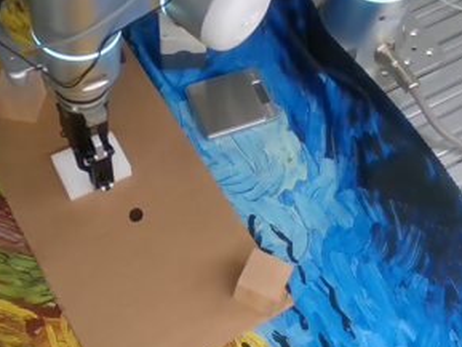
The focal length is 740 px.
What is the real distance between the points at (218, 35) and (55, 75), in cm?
20.2
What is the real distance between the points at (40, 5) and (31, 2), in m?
0.021
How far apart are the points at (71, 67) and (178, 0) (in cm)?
14.6
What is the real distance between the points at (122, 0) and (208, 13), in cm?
9.1
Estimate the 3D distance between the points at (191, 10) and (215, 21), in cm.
3.1
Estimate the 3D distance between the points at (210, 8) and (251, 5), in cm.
4.3
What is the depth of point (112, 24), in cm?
78.9
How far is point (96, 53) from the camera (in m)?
0.805
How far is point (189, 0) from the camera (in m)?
0.761
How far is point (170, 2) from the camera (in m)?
0.781
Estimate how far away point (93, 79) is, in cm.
84.1
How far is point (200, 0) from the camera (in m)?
0.753
